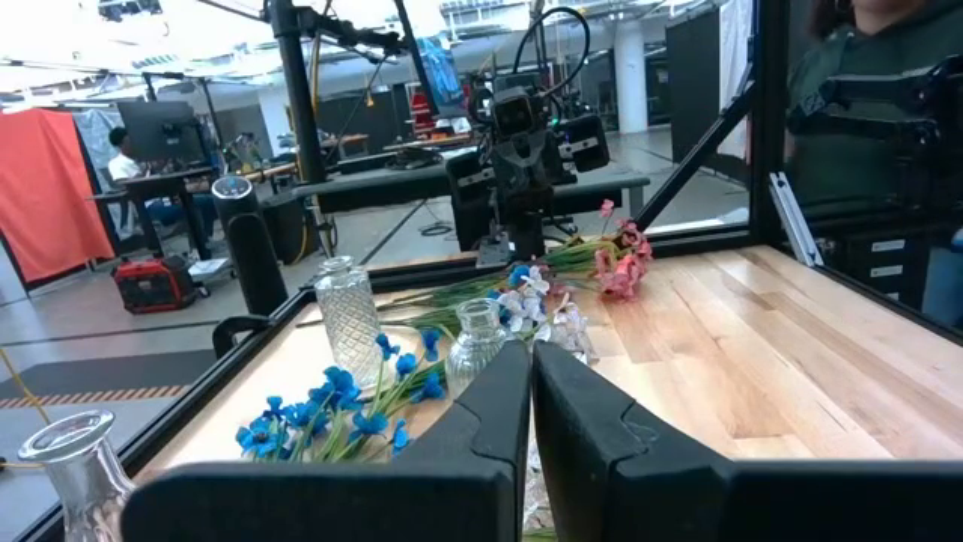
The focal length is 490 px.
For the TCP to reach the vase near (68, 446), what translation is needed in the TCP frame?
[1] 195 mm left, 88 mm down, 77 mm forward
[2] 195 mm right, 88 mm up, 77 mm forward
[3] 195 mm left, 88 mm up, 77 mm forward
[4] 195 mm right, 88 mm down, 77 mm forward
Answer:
1
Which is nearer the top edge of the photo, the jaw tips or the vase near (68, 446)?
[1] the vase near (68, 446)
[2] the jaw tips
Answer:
2
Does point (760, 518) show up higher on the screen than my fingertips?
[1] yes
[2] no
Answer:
2
